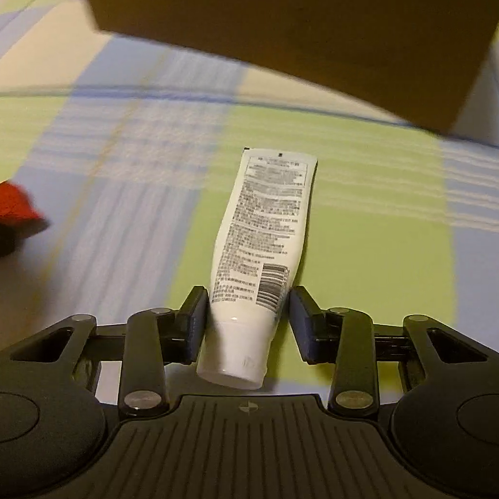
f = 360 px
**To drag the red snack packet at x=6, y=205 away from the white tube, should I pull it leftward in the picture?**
yes

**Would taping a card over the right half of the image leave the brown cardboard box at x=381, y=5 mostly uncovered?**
no

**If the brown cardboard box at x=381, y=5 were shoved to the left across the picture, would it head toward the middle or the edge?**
the middle

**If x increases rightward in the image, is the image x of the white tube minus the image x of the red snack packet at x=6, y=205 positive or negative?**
positive

